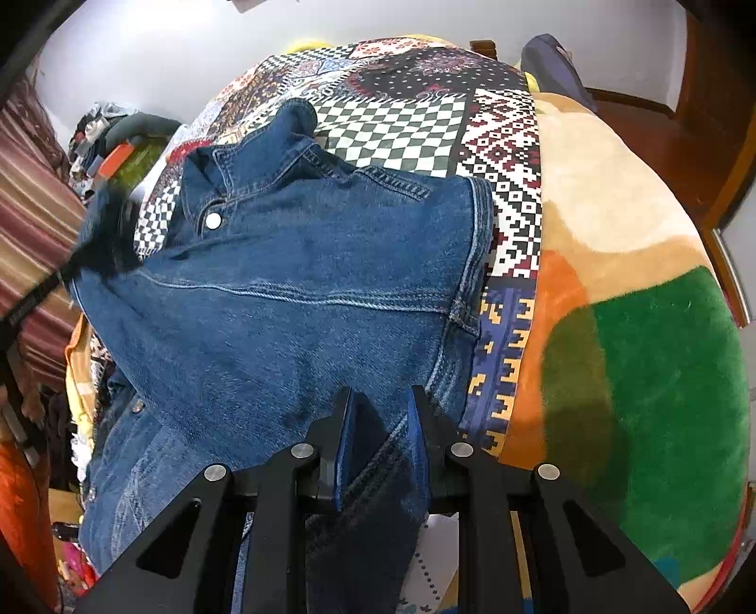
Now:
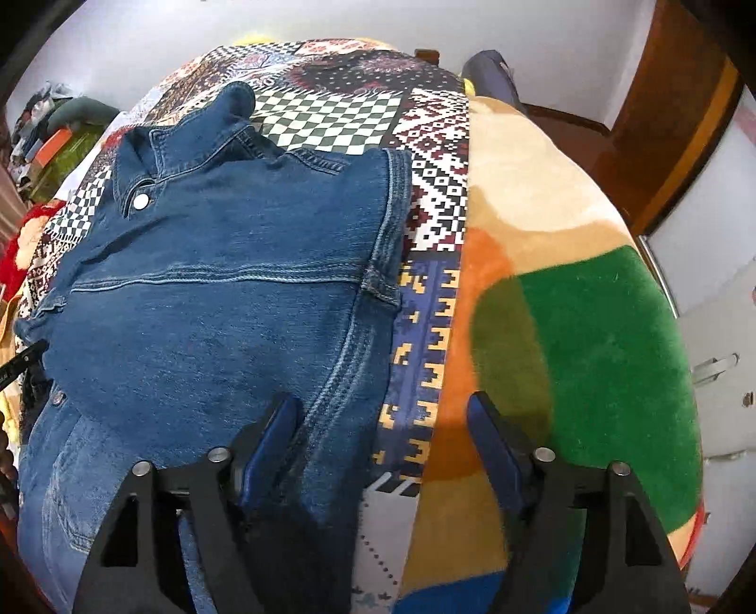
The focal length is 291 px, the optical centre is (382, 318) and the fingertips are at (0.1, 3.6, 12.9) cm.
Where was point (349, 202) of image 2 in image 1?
[434, 231]
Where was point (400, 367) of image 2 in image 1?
[473, 397]
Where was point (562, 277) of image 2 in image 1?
[635, 306]
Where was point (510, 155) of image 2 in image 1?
[581, 163]
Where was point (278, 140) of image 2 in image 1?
[346, 154]
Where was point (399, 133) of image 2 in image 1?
[468, 142]
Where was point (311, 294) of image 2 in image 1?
[401, 322]
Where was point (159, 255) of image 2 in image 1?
[239, 273]
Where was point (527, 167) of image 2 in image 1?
[599, 177]
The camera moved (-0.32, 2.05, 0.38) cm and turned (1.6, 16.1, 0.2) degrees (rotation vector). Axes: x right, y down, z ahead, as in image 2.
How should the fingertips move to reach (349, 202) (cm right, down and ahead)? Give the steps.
In image 1: (434, 231)
Lens distortion: too large to triangulate
Estimated depth ≈ 16.0 cm
Right of the camera ≈ -1.9 cm
Down from the camera ≈ -6.8 cm
Offset = (right, down, depth) − fingertips = (-1.9, -6.8, 16.0) − (0.1, 3.6, 12.9) = (-2.0, -10.4, 3.1) cm
Would the fingertips close on that exact spot? no
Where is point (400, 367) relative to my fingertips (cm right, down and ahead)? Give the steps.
In image 1: (473, 397)
Lens distortion: too large to triangulate
Estimated depth ≈ 13.9 cm
Right of the camera = (x − centre x) × depth / focal length = (400 − 382) × 13.9 / 291 = 0.9 cm
Down from the camera = (y − centre y) × depth / focal length = (367 − 318) × 13.9 / 291 = 2.3 cm
Offset = (right, down, depth) − fingertips = (0.9, 2.3, 13.9) − (0.1, 3.6, 12.9) = (0.8, -1.3, 1.0) cm
Would the fingertips close on that exact spot? maybe
